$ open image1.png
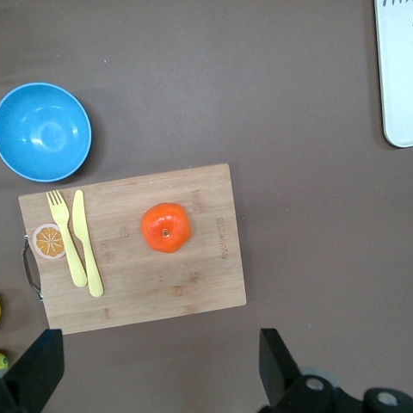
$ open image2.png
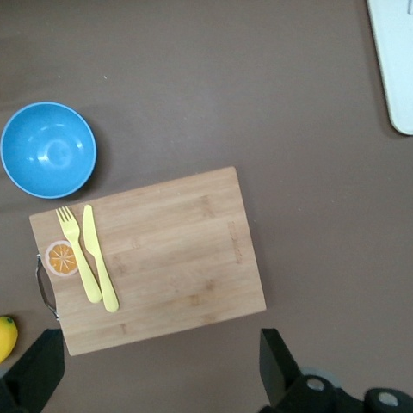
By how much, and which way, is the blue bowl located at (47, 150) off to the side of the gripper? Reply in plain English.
Estimate: 19.6 cm left.
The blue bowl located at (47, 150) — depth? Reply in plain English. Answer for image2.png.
Roughly 50.3 cm.
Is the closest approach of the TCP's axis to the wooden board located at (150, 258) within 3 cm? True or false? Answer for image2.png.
false
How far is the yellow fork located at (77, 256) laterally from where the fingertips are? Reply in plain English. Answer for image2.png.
15.3 cm left to line up with the yellow fork located at (77, 256).
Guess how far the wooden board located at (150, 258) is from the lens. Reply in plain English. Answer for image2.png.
The depth is 52.3 cm.
